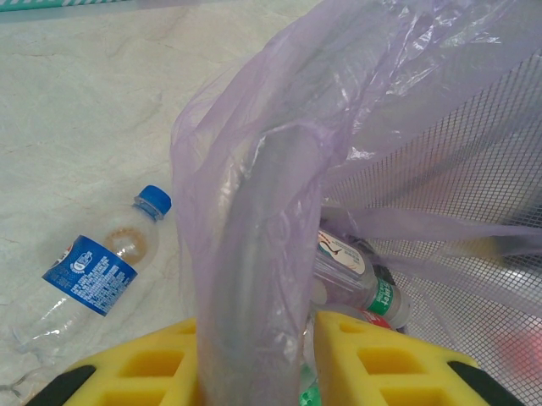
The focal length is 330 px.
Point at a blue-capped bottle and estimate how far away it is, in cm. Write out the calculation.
Position in the image: (83, 283)
Opposite edges: (67, 249), (118, 299)
Size in pixels = √((118 - 67)² + (299 - 249)²) = 71 px
Real size ≈ 5.5 cm
Distance from the camera = focal length × real size / size in pixels = 330 × 5.5 / 71 = 25.6 cm
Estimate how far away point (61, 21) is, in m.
0.361
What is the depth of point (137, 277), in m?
0.309
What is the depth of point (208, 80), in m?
0.392
